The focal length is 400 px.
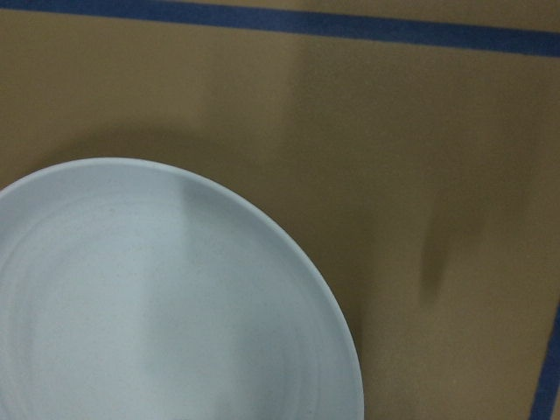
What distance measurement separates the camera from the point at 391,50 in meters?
0.182

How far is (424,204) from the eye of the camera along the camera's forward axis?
0.622 feet

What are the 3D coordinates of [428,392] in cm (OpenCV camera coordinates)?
(7.4, 9.2, 20.3)

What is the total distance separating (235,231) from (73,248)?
0.088 metres

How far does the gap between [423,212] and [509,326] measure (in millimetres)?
69

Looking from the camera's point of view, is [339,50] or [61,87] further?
[61,87]

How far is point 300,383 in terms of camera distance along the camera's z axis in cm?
20.1

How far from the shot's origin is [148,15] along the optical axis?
19.5 centimetres

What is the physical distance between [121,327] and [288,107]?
0.144 metres

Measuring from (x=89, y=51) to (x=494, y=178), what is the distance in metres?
0.204

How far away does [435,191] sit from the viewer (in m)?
0.188

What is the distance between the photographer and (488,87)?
178 millimetres

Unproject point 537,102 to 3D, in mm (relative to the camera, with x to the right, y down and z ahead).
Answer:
(112, -46, 176)

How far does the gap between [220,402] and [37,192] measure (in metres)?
0.139

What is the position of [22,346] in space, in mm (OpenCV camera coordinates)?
(-140, 75, 219)

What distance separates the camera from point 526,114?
0.178 meters

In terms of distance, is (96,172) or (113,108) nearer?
(96,172)

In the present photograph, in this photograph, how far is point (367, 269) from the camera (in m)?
0.198

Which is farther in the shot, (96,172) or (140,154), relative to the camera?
(140,154)

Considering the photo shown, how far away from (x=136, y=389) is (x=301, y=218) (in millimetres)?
130

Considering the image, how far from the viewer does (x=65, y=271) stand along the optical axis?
0.693 feet
